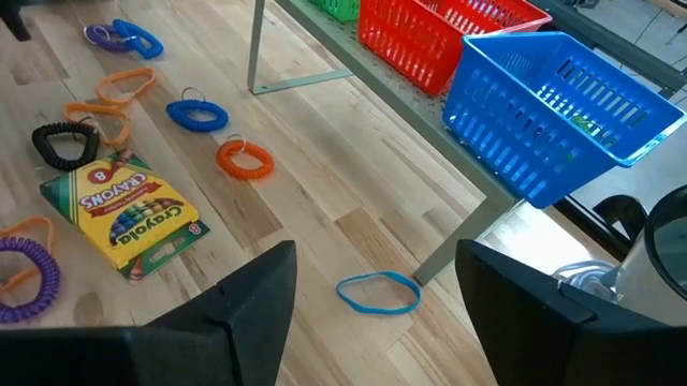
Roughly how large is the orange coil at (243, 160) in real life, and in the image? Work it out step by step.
Real size ≈ 5.7 cm
Edge pixels: (218, 152), (272, 170)
Apparent size = sqrt((272 - 218)^2 + (170 - 152)^2) = 57 px
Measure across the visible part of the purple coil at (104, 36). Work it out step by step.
Real size ≈ 5.5 cm
Edge pixels: (88, 27), (130, 50)
Apparent size = sqrt((130 - 88)^2 + (50 - 27)^2) = 48 px
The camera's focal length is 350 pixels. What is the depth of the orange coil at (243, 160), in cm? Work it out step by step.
Distance from the camera = focal length * real size / apparent size = 350 * 5.7 / 57 = 35.0 cm
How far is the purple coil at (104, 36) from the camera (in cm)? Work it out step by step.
Distance from the camera = focal length * real size / apparent size = 350 * 5.5 / 48 = 40.1 cm
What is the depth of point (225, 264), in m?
0.286
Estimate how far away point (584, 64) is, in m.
0.279
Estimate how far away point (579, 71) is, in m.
0.283
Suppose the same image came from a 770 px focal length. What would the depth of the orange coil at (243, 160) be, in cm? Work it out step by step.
Distance from the camera = focal length * real size / apparent size = 770 * 5.7 / 57 = 77.0 cm
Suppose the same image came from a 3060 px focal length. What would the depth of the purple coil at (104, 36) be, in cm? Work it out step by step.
Distance from the camera = focal length * real size / apparent size = 3060 * 5.5 / 48 = 350.6 cm
